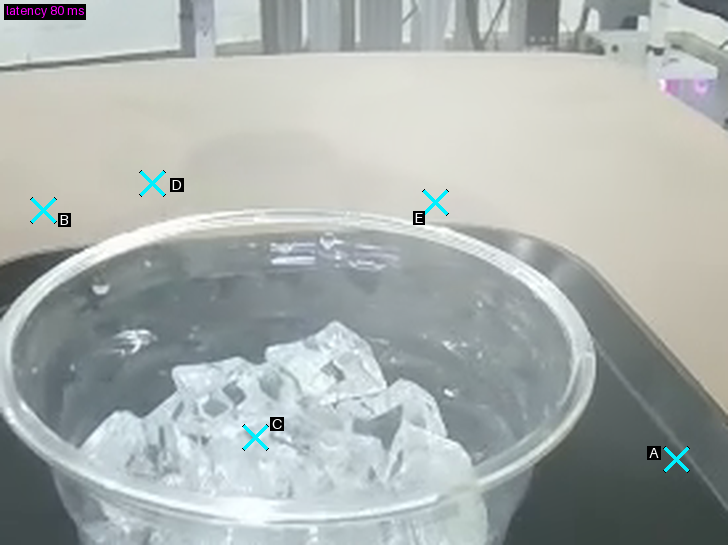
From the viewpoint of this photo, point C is 15.8 cm away.
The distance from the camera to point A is 29.4 cm.
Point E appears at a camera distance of 46.8 cm.
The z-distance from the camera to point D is 47.6 cm.
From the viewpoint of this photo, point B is 44.5 cm away.
